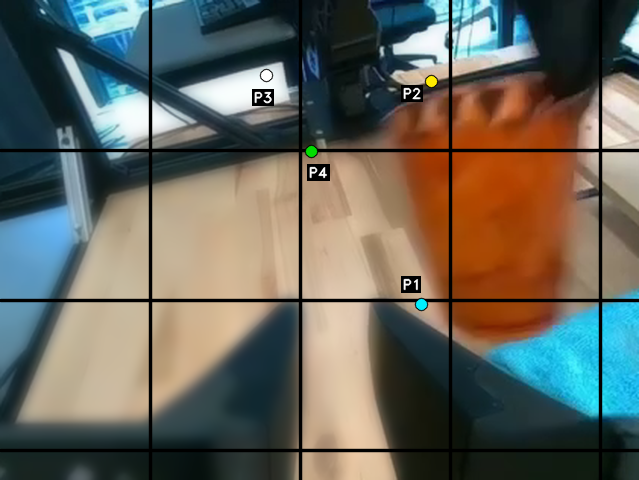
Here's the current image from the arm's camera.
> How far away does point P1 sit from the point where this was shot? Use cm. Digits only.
42
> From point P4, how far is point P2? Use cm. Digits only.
23
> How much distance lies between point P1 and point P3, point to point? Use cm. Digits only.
70
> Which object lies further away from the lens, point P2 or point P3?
point P3
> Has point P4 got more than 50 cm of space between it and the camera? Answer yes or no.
yes
